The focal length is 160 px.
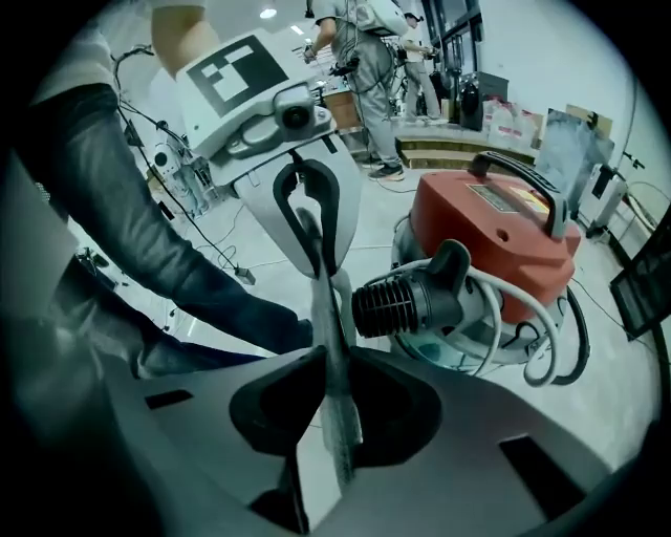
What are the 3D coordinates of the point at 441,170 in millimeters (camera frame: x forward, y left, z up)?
(1142, -933, 911)

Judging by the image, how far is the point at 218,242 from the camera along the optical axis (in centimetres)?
116.4

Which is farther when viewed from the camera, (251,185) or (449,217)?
(449,217)

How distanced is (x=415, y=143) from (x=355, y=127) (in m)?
0.624

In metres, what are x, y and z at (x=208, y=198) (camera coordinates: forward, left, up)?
(1.804, 1.917, 1.055)

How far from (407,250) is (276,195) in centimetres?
17.7

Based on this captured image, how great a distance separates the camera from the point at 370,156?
1279mm

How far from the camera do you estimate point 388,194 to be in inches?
39.36

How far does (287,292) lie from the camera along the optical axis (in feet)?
2.342

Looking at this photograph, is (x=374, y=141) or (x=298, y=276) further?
(x=374, y=141)

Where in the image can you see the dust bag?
[323, 304]

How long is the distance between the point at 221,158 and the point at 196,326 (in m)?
1.027

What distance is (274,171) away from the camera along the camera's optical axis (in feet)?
0.324

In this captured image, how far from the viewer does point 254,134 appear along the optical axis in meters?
0.078

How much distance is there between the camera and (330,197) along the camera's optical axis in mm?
119

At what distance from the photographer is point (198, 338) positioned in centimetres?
64.9

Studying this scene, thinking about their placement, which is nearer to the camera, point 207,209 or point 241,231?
point 241,231

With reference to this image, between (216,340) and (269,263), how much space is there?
498mm

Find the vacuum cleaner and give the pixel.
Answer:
(494, 226)
